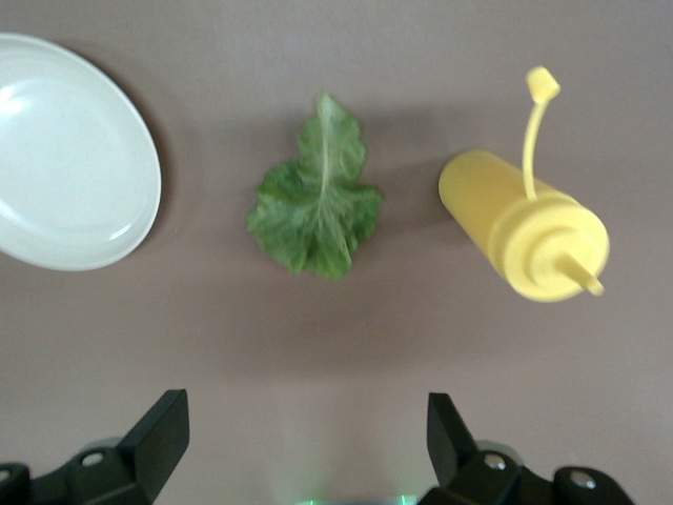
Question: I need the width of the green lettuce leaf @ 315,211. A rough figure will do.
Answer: approx. 4 inches

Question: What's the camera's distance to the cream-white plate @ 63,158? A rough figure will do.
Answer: approx. 14 inches

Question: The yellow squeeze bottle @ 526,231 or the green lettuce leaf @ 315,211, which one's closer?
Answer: the yellow squeeze bottle

